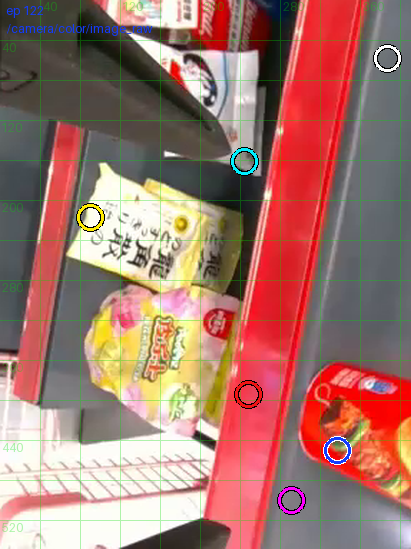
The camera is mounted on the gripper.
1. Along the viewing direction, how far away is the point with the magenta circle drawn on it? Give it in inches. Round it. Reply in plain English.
Looking through the camera, the point with the magenta circle drawn on it is about 11 inches away.
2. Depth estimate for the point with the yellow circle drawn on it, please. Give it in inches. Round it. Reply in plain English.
The point with the yellow circle drawn on it is at a depth of 24 inches.
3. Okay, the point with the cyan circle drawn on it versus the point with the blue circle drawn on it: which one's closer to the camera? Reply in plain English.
Measured from the camera, the closer of the point with the cyan circle drawn on it and the point with the blue circle drawn on it is the point with the blue circle drawn on it.
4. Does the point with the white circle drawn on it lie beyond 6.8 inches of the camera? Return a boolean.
true
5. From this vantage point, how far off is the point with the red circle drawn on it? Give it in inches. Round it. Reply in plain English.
From the lens, the point with the red circle drawn on it is about 12 inches away.
